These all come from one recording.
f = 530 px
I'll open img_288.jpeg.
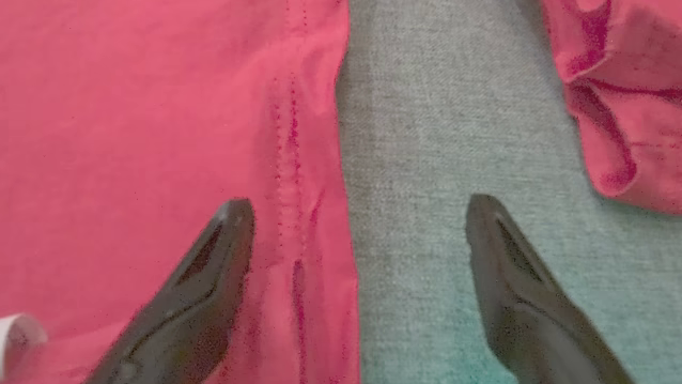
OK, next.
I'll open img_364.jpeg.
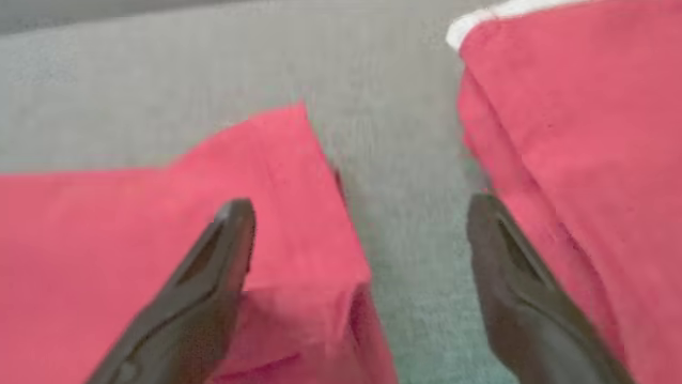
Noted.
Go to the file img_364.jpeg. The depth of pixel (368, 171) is 17.4 centimeters.
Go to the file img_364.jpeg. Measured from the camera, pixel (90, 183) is 15.5 centimeters away.
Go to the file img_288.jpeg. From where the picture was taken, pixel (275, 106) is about 12.6 centimeters away.
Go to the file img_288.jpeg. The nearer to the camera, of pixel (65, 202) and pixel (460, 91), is pixel (65, 202).
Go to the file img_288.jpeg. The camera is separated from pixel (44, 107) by 12.6 centimeters.
